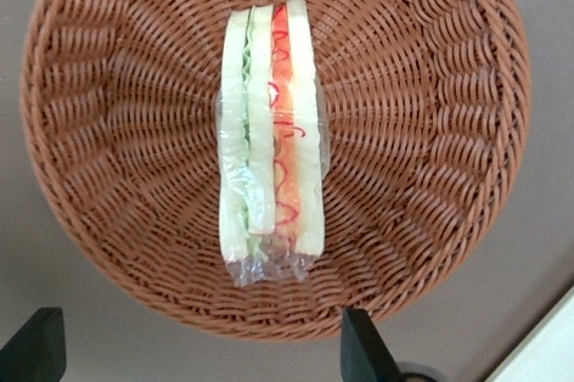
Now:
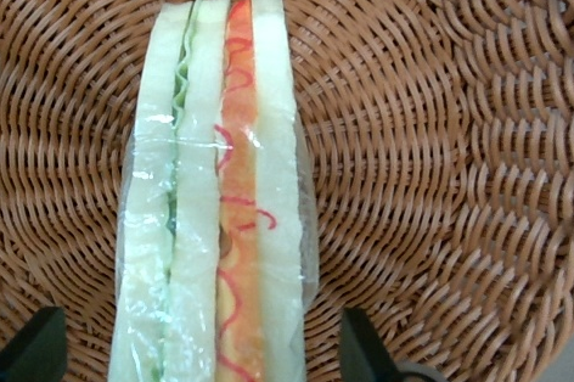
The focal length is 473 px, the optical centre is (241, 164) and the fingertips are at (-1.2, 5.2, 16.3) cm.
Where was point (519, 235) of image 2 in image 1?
[468, 150]
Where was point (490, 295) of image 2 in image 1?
[451, 192]
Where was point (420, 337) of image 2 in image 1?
[408, 227]
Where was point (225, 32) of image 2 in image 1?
[271, 27]
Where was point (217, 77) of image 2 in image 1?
[267, 54]
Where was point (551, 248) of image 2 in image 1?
[484, 155]
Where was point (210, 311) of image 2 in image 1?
[271, 176]
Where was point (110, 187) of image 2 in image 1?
[196, 133]
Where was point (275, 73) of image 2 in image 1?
[303, 51]
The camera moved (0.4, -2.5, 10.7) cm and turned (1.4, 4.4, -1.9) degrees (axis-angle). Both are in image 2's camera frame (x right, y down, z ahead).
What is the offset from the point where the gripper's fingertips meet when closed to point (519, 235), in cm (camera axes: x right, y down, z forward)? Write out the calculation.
Same point in image 1: (468, 150)
Lens distortion: small
Corrected for the turn = (468, 150) rotated by (-1.4, -4.4, 1.9) degrees = (425, 169)
Parallax in x = 425 − 519 = -94 px
Pixels from centre = 425 − 241 = 184 px
Depth = (focal length × move right − pixels from centre × move ahead) / parallax = (473 × 0.4 − 184 × 10.7) / (-94) = (189.2 − 1968.8) / (-94) = -1779.6 / (-94) = 18.9 cm
Right of the camera = (x − centre x) × depth / focal length = (519 − 241) × 18.9 / 473 = 11.1 cm
Down from the camera = (y − centre y) × depth / focal length = (235 − 164) × 18.9 / 473 = 2.8 cm
From the fingertips = (right, down, depth) − fingertips = (11.1, 2.8, 18.9) − (-1.2, 5.2, 16.3) = (12.3, -2.4, 2.6) cm
Between the fingers? no
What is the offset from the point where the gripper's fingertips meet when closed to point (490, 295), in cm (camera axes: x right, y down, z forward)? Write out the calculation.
Same point in image 1: (451, 192)
Lens distortion: small
Corrected for the turn = (451, 192) rotated by (-1.4, -4.4, 1.9) degrees = (408, 209)
Parallax in y = 209 − 295 = -86 px
Pixels from centre = 209 − 164 = 45 px
Depth = (focal length × move down − pixels from centre × move ahead) / parallax = (473 × (-2.5) − 45 × 10.7) / (-86) = (-1182.5 − 481.5) / (-86) = -1664 / (-86) = 19.3 cm
Right of the camera = (x − centre x) × depth / focal length = (490 − 241) × 19.3 / 473 = 10.2 cm
Down from the camera = (y − centre y) × depth / focal length = (295 − 164) × 19.3 / 473 = 5.3 cm
From the fingertips = (right, down, depth) − fingertips = (10.2, 5.3, 19.3) − (-1.2, 5.2, 16.3) = (11.4, 0.1, 3.0) cm
Between the fingers? no
